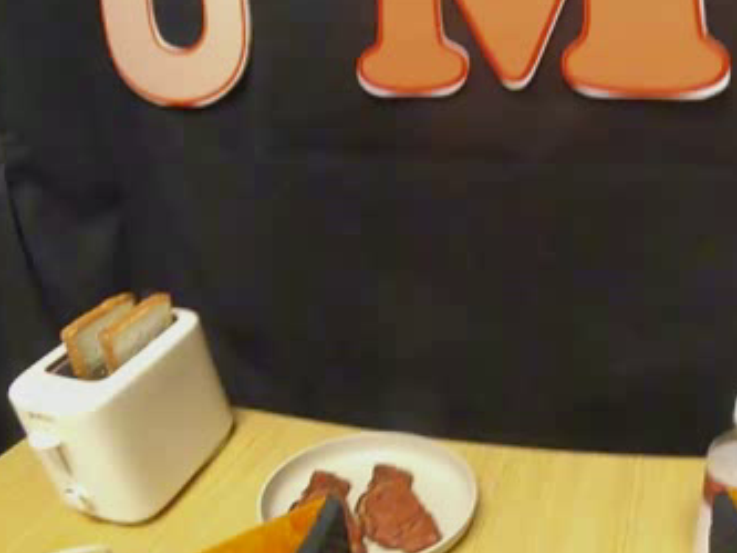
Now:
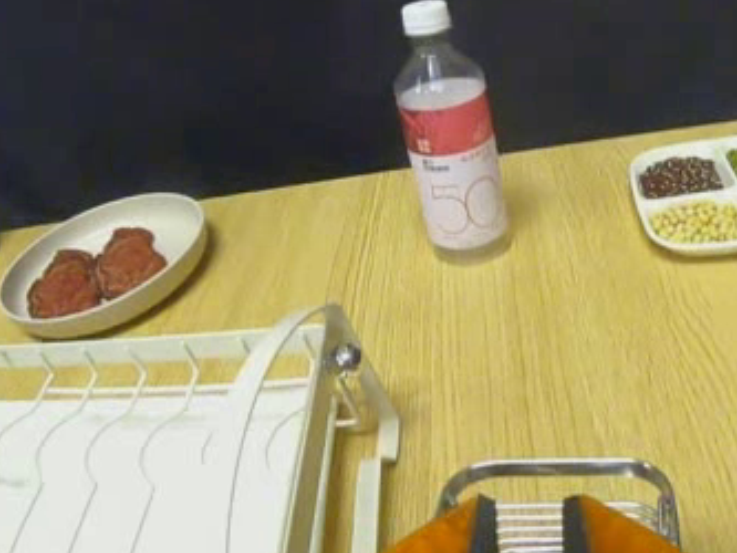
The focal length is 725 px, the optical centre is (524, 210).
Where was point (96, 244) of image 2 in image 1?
[355, 475]
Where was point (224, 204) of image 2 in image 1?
[483, 457]
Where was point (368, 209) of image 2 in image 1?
[626, 503]
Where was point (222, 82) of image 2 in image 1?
[496, 331]
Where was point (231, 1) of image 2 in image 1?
[523, 260]
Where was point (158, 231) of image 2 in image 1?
[419, 475]
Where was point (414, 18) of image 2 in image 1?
out of view
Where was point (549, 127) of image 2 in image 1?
out of view
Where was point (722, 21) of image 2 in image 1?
out of view
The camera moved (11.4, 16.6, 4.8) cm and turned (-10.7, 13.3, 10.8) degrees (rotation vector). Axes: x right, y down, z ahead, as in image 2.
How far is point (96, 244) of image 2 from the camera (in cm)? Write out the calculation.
In image 1: (355, 475)
Lens distortion: too large to triangulate
Depth ≈ 54.4 cm
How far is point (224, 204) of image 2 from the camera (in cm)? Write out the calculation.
In image 1: (483, 457)
Lens distortion: too large to triangulate
Depth ≈ 60.4 cm
